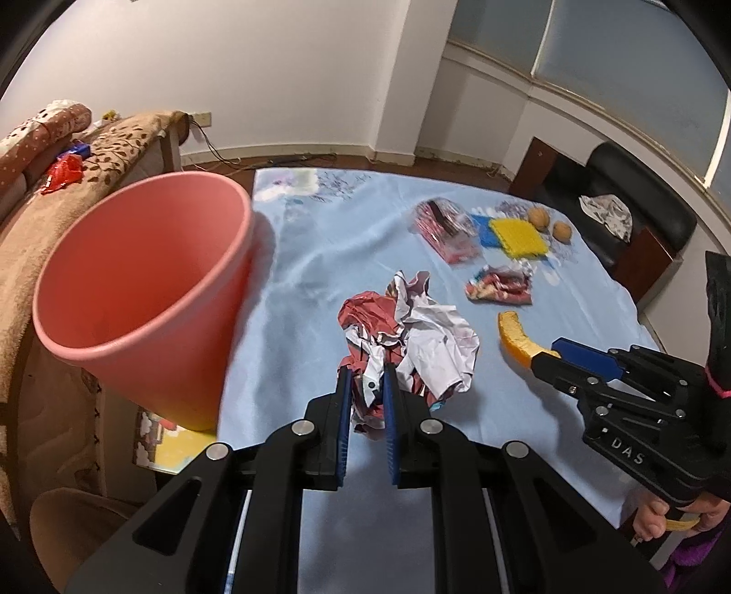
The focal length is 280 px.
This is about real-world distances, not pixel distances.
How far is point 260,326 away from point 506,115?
2494 millimetres

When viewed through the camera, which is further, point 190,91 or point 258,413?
point 190,91

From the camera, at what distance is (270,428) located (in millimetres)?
134

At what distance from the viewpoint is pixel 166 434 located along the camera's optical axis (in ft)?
0.881

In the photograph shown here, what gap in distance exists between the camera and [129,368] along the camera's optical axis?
0.404 feet

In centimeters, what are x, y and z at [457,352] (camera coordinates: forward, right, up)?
(11.2, 3.8, -2.2)

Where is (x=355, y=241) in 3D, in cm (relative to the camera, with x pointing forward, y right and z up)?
(26.0, -1.0, 5.6)

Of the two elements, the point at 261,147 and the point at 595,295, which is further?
the point at 261,147

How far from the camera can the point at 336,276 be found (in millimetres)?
225

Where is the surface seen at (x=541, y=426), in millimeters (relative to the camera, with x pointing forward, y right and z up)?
(166, 131, -94)

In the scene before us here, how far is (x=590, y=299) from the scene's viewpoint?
0.945 ft

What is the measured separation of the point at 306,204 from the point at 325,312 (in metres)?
0.143

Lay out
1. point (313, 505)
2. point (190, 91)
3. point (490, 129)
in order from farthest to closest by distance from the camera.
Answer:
point (490, 129) → point (190, 91) → point (313, 505)

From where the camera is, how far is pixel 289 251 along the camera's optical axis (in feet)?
0.734

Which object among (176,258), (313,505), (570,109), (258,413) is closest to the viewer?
(313,505)

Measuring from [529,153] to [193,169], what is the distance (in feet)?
5.980

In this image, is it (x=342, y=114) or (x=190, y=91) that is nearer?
(x=190, y=91)

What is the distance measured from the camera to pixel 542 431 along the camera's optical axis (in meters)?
0.164

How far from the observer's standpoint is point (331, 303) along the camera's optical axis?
0.206 m

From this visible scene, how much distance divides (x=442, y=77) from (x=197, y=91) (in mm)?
1543

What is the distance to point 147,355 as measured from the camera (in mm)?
126

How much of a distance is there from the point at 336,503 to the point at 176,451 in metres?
0.280

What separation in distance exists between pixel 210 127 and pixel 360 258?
1615 millimetres
